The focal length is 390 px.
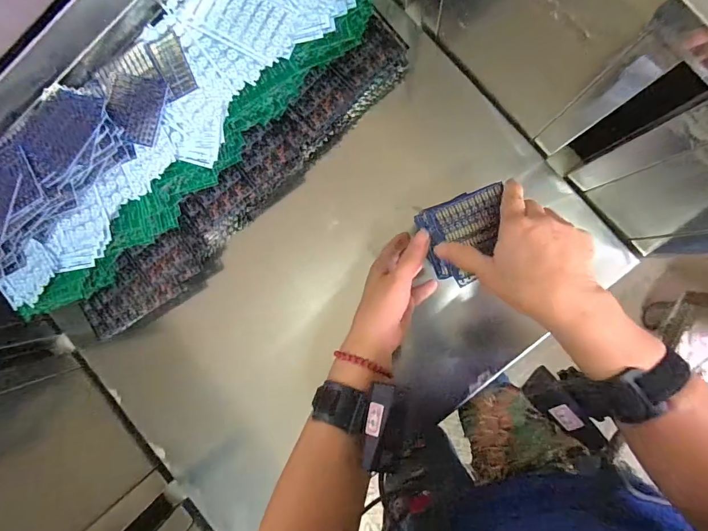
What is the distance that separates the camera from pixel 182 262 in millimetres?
529

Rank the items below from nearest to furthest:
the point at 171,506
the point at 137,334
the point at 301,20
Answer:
the point at 301,20 → the point at 171,506 → the point at 137,334

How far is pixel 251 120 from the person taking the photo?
488mm

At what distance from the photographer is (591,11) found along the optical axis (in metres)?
0.295

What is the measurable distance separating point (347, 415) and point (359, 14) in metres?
0.443

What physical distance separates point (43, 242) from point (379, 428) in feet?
1.465

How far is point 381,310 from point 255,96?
0.298 m

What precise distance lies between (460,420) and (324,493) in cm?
50.2

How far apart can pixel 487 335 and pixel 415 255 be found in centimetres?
22.1

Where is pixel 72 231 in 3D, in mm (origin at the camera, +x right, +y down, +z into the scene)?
(-337, -41, 462)

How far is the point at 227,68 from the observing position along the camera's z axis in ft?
1.422

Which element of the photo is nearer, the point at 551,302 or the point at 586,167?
the point at 551,302

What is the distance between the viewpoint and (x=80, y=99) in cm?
42.3

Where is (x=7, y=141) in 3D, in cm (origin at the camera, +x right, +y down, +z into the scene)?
(-38.6, -13.8, 43.1)

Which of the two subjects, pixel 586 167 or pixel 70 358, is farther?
pixel 70 358

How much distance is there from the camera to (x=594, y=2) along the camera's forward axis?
0.946ft

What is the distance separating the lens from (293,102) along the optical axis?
1.653 ft

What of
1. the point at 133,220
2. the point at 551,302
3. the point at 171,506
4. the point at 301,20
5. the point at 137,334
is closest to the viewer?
the point at 551,302

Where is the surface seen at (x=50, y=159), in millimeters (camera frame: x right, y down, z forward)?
(-330, -116, 420)

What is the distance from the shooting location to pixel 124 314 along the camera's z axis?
0.544 metres

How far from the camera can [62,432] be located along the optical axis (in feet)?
1.804

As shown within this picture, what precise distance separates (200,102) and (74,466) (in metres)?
0.535

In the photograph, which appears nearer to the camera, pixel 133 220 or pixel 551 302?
pixel 551 302
